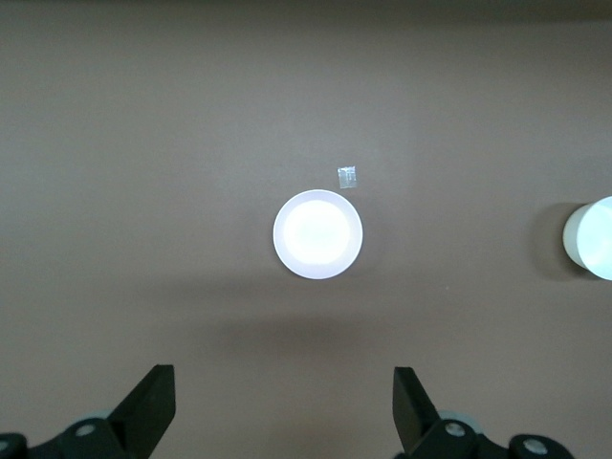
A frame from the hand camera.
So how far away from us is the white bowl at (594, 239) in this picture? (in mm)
526mm
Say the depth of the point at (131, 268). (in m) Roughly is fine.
0.53m
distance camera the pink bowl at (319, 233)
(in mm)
533mm
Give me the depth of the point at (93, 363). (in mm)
532mm
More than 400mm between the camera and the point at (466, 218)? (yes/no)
Yes
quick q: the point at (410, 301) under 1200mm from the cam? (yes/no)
Yes
